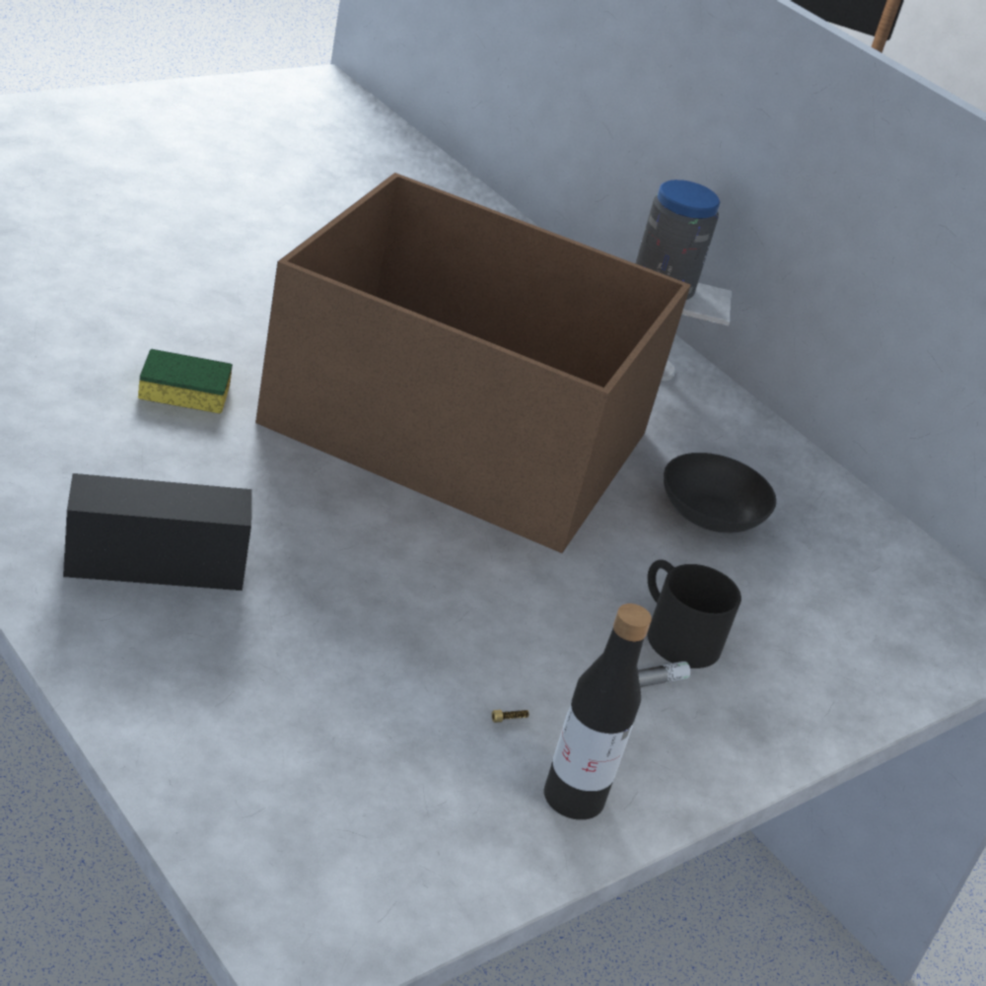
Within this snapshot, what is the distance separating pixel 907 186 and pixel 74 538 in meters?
1.043

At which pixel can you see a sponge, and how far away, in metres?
(184, 381), 1.903 metres

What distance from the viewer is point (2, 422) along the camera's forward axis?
182.4 centimetres

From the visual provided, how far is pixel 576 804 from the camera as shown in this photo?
150.4 cm

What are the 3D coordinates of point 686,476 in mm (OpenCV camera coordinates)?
(237, -20, 1982)

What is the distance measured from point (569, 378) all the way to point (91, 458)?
54.2 cm

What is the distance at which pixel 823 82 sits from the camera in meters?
1.983

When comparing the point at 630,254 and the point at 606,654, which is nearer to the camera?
the point at 606,654

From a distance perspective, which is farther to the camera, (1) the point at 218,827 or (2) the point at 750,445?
(2) the point at 750,445

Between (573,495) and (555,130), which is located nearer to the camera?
(573,495)

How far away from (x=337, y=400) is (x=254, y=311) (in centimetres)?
32.5

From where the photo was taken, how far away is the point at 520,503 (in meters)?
1.825

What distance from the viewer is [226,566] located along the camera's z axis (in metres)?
1.656

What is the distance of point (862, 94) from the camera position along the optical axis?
6.369 feet

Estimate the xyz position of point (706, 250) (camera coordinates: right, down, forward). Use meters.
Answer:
(0.274, -0.310, 2.075)

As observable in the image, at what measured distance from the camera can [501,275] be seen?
2031 millimetres

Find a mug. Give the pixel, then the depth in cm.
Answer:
(687, 625), 169.0 cm

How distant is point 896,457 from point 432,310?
61.9 cm

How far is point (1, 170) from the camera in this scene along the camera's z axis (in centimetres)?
228.6
